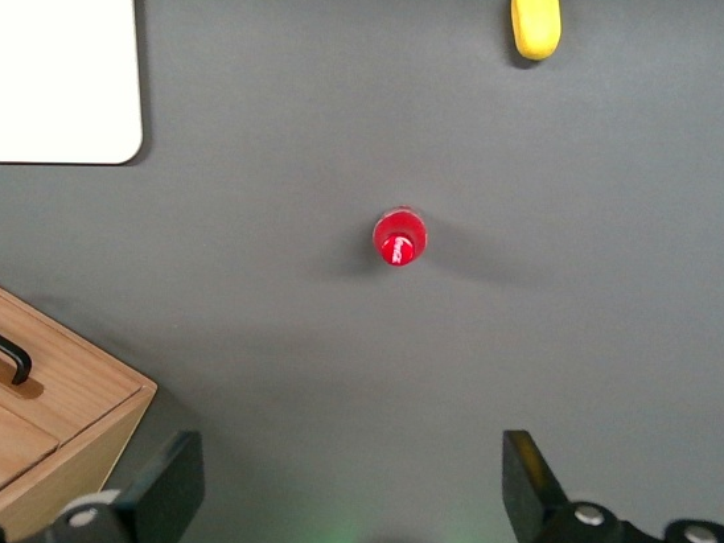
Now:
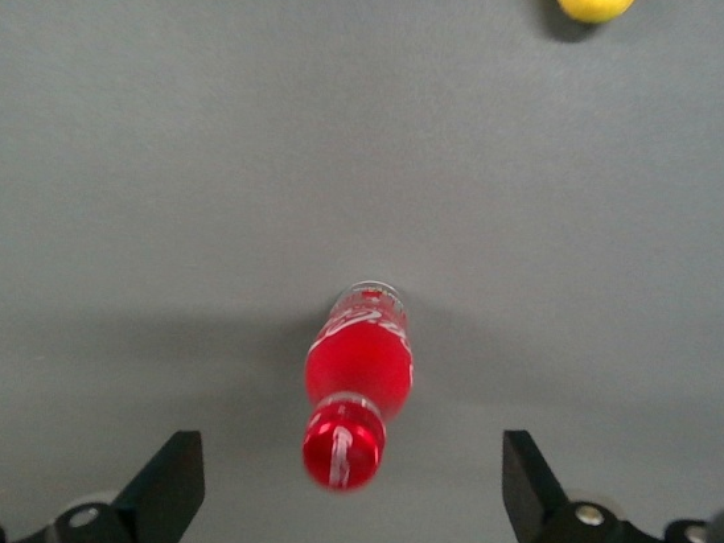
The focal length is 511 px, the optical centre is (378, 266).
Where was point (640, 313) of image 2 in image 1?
[560, 229]
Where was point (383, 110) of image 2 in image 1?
[414, 105]
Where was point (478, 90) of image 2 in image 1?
[469, 95]
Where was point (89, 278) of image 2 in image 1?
[238, 198]
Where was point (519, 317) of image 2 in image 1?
[489, 229]
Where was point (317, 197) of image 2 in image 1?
[374, 155]
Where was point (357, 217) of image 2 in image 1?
[396, 167]
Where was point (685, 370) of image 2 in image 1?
[586, 265]
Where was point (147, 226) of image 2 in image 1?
[274, 169]
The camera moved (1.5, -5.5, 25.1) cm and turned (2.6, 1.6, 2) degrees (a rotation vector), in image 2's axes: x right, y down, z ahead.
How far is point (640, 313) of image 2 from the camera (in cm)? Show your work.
In image 1: (560, 229)
Lens distortion: small
Without the rotation = (560, 229) rotated by (-2.6, -1.6, -2) degrees = (543, 246)
Shift in x = 543 - 640 = -97 px
Pixels from centre = 543 - 378 = 165 px
Depth = (focal length × move right - pixels from centre × move ahead) / shift = (511 × 1.5 - 165 × 25.1) / (-97) = (766.5 - 4141.5) / (-97) = -3375 / (-97) = 34.8 cm
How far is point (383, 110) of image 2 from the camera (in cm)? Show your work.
In image 1: (414, 105)
Lens distortion: small
Without the rotation = (414, 105) rotated by (-2.6, -1.6, -2) degrees = (394, 129)
Shift in y = 129 - 110 = 19 px
Pixels from centre = 129 - 266 = -137 px
Depth = (focal length × move down - pixels from centre × move ahead) / shift = (511 × (-5.5) - (-137) × 25.1) / 19 = (-2810.5 - (-3438.7)) / 19 = 628.2 / 19 = 33.1 cm
